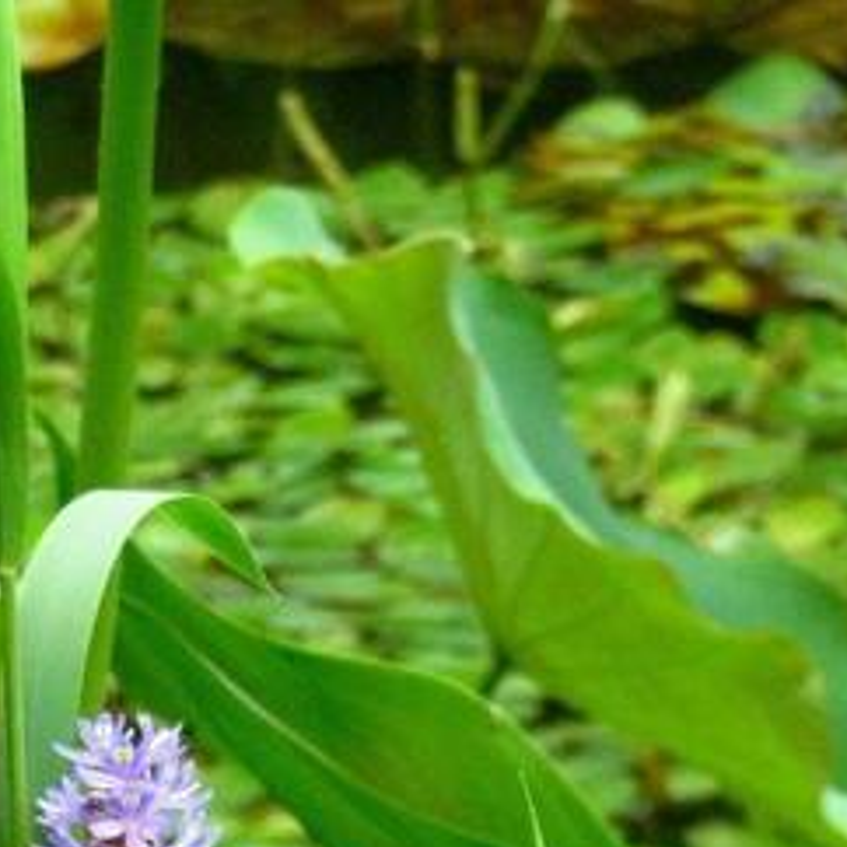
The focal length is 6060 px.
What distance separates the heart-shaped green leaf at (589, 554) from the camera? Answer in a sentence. In camera coordinates, the heart-shaped green leaf at (589, 554) has a depth of 1.55 meters.
